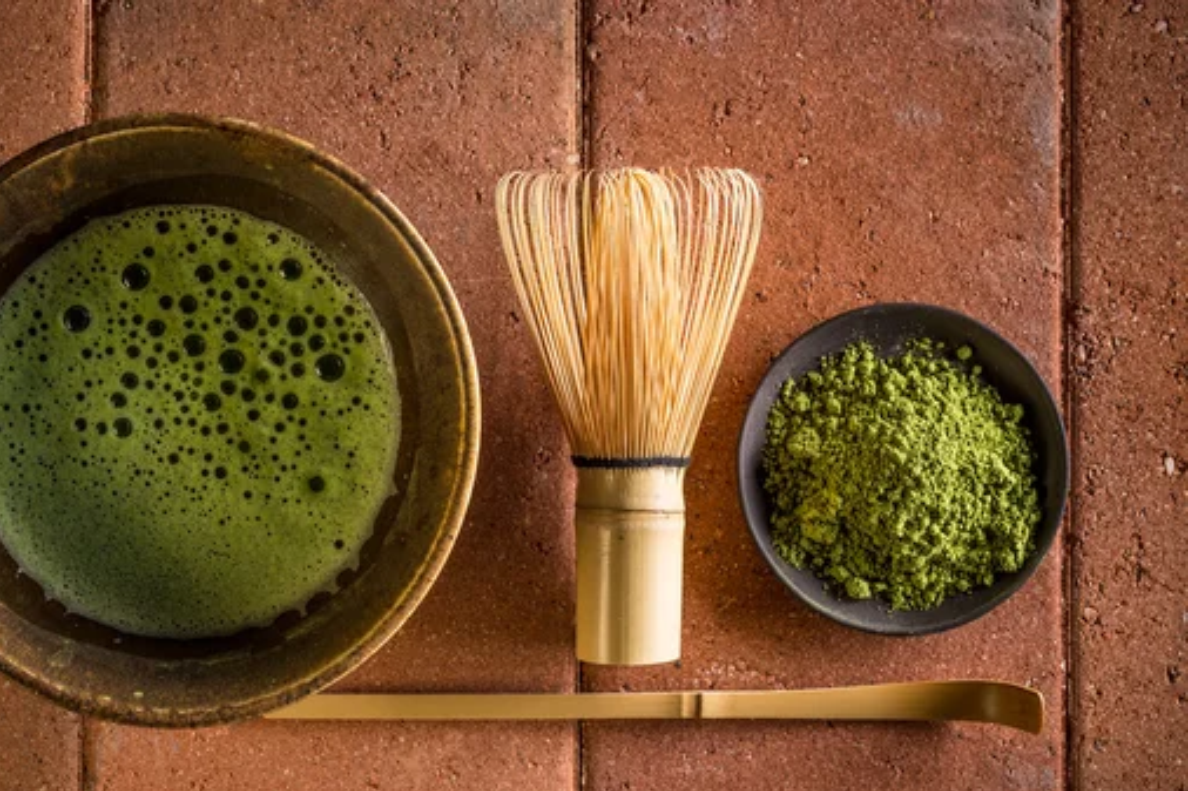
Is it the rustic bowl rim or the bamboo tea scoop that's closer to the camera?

rustic bowl rim

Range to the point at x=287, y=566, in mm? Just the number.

341

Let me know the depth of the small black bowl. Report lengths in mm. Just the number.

380

